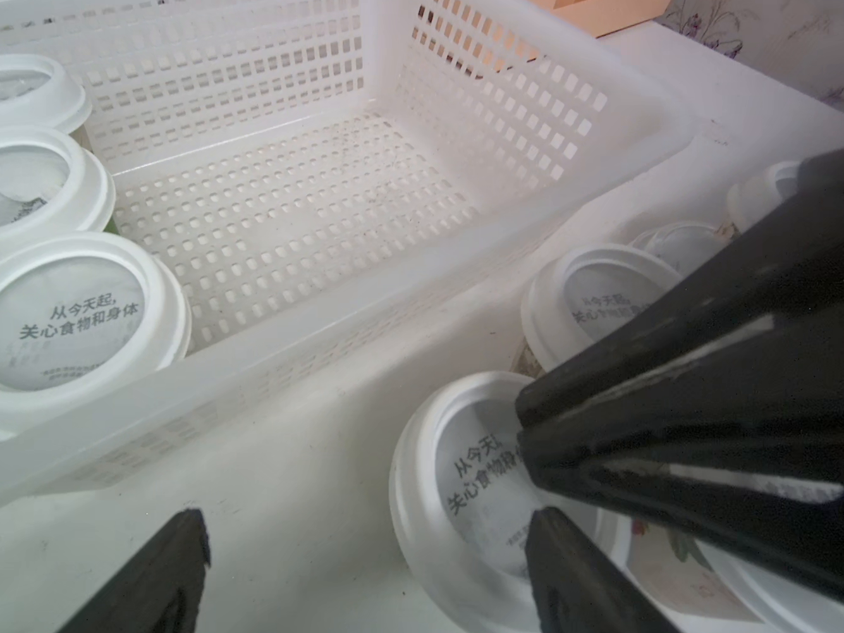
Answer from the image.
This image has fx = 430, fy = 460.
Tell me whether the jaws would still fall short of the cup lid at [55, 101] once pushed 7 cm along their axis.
Yes.
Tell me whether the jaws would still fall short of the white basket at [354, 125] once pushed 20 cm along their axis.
Yes.
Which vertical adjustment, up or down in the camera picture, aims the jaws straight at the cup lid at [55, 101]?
Up.
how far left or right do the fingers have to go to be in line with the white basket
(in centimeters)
Left: 1.3 cm.
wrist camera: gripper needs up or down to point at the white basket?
Up.
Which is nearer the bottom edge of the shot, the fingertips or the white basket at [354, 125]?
The fingertips.
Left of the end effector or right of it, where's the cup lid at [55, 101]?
Left.
